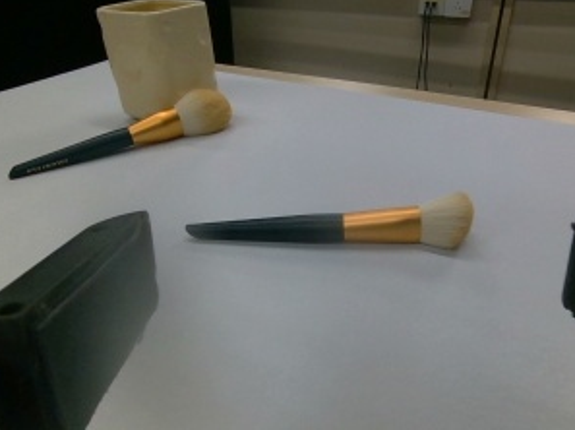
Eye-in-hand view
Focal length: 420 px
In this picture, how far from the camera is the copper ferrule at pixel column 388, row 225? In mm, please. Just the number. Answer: 249
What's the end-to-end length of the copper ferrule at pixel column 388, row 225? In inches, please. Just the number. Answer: 1.8
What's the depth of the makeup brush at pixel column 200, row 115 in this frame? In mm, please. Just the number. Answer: 391
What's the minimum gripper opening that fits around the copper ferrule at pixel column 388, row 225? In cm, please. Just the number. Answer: 1.8
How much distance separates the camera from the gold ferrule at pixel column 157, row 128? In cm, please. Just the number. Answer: 38.1
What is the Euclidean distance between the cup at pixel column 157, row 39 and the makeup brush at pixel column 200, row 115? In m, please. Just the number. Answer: 0.074
